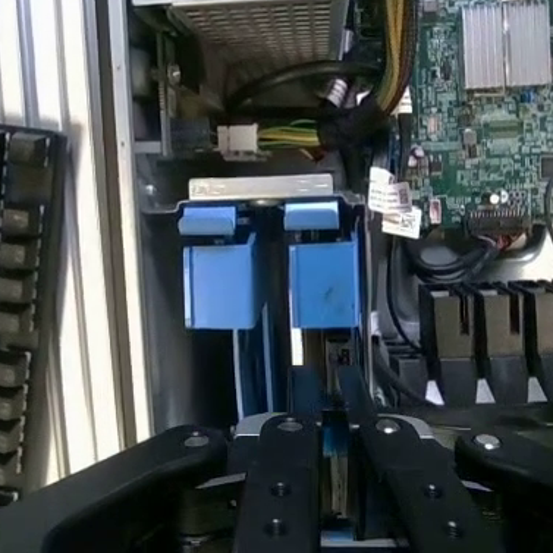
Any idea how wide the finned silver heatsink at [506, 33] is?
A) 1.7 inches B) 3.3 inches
A
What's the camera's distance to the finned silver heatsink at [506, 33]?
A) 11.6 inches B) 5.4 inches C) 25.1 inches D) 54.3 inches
A
